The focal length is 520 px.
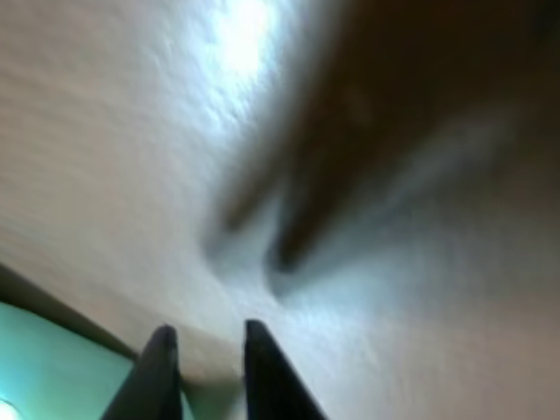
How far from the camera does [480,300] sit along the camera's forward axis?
0.288 ft

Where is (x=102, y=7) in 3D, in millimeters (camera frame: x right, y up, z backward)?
(-24, 27, -65)

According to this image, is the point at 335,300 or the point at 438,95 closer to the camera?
the point at 438,95

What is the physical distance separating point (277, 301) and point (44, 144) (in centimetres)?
5.3

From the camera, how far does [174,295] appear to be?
0.365ft

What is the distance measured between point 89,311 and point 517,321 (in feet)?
0.307

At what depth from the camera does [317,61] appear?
0.064 metres

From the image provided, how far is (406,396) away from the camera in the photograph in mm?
114

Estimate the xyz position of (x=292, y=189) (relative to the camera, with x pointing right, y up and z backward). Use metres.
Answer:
(0.001, 0.003, -0.080)

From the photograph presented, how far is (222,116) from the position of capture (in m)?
0.074

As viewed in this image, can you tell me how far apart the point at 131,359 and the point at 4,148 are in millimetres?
72

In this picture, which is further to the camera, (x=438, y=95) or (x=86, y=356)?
(x=86, y=356)

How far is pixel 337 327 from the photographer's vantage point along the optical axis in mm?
103

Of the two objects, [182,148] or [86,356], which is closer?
[182,148]

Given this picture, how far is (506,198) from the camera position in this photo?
7.3 cm

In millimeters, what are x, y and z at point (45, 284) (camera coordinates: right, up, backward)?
(-58, -19, -124)

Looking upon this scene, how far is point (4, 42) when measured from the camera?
7.3cm

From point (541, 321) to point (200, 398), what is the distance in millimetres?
92

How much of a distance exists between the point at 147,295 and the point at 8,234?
3.5 centimetres

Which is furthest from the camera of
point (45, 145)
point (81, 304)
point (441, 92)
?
point (81, 304)

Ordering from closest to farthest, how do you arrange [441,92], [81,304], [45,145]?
[441,92]
[45,145]
[81,304]

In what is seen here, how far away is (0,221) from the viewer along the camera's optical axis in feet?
0.360

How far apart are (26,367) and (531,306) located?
113 millimetres
